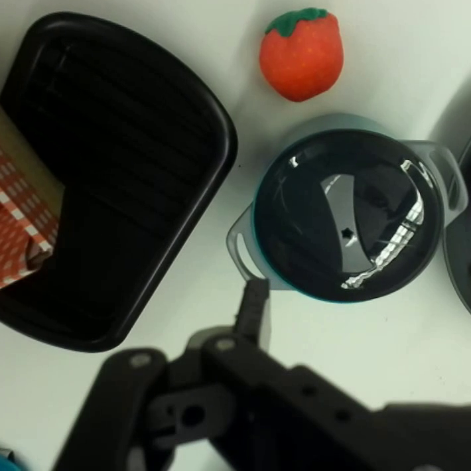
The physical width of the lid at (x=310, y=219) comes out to 0.11 m.
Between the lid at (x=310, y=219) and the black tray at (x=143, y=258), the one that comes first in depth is the lid.
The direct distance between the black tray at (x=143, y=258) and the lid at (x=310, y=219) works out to 0.18 m.
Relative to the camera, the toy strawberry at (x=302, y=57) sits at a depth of 0.29 m.
